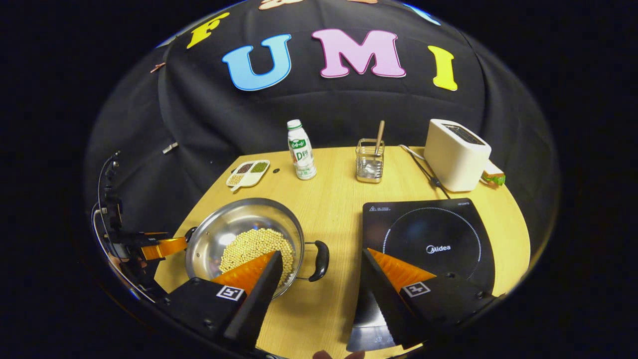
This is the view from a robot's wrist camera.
- camera-to-point <341, 136> distance (centimeters): 72.4
- point <218, 262> depth (centimeters): 26.6
- foreground pick, point <280, 216> vs point <423, 149>: point <280, 216>
- distance between point <423, 149> and point <341, 136> (centimeters): 38.3
- distance from camera to point <432, 89> (centimeters): 48.1
- range to point <385, 163> (centimeters): 51.3
